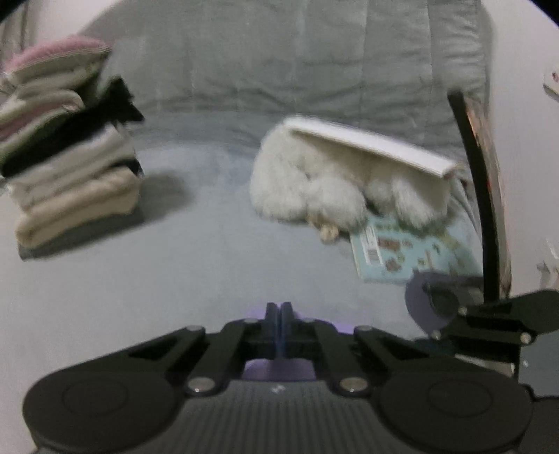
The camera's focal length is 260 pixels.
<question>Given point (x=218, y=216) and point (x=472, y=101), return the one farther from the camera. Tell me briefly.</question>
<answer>That's point (x=218, y=216).</answer>
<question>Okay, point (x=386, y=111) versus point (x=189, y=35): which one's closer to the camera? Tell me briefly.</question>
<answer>The nearer one is point (x=386, y=111).</answer>
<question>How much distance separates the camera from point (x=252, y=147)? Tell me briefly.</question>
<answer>Maybe 18.1in.</answer>
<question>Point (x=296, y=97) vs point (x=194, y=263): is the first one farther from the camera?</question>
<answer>Yes</answer>
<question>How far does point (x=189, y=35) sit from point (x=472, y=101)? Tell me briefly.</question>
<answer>I get 28.2in.</answer>
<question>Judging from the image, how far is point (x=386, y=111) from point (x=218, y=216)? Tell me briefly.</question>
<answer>Around 15.1in, point to point.</answer>
